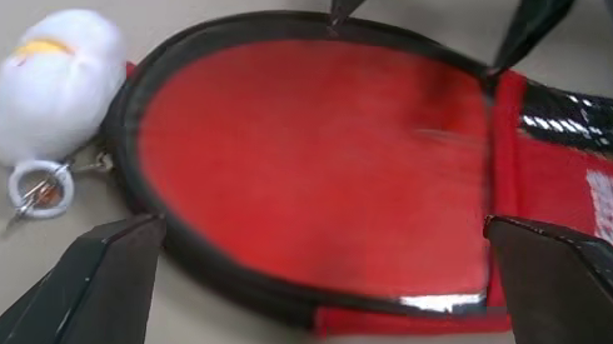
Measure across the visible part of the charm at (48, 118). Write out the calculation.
Physical size ≈ 8.3 cm
Endpoints: (32, 217), (67, 10)
Apparent size = √((67 − 32)² + (217 − 10)²) = 210 px
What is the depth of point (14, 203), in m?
0.182
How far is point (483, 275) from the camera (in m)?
0.166
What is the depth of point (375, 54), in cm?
24.6
